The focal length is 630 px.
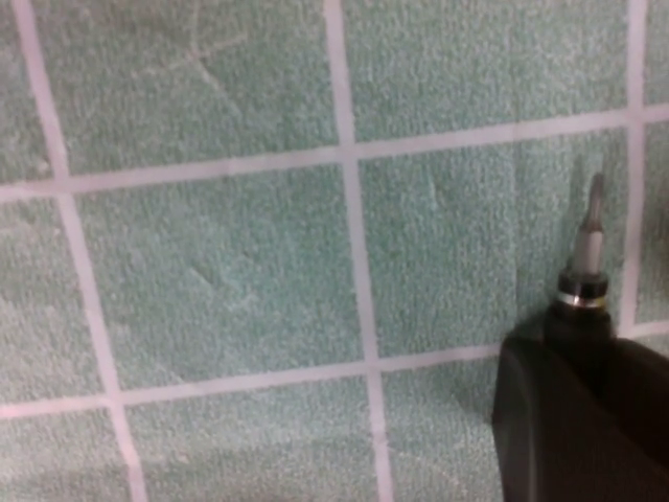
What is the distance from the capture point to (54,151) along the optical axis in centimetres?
10.9

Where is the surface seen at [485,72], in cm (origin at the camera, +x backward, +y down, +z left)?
(-10.7, -3.2, -2.6)

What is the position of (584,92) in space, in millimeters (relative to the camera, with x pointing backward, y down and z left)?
(-108, -29, -43)

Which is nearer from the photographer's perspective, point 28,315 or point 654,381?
point 654,381

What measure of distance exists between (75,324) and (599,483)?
0.09 m

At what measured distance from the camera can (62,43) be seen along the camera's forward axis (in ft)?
0.34

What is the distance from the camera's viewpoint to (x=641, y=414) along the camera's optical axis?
0.322 feet

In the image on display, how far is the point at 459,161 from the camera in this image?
0.365 ft

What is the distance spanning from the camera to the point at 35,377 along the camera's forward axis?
12.1 cm

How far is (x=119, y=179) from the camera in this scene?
0.365ft

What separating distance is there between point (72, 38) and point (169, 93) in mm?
18

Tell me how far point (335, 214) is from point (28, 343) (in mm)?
62

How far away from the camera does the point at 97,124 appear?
0.353 feet

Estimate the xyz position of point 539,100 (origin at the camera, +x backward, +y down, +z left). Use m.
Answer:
(-0.108, -0.028, -0.035)

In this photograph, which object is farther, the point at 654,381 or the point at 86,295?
the point at 86,295

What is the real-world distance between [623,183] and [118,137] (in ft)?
0.29

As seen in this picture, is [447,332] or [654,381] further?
[447,332]

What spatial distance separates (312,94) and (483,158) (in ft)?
0.10

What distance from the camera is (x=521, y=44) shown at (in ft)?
0.35

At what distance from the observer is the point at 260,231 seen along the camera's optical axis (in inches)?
4.48
